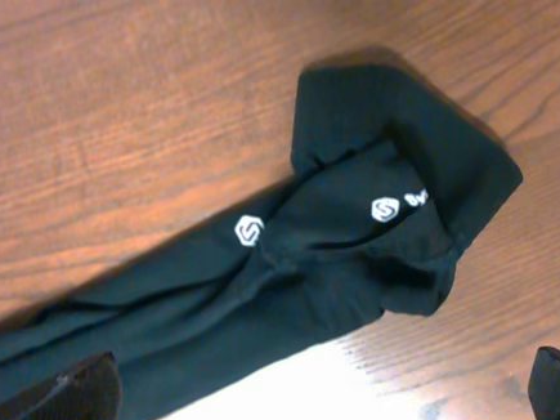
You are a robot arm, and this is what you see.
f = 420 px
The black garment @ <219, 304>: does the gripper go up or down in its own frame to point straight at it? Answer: down
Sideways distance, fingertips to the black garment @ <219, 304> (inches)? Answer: left by 3 in
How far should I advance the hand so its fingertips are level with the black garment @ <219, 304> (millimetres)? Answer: 191 mm
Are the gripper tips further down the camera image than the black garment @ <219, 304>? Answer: yes
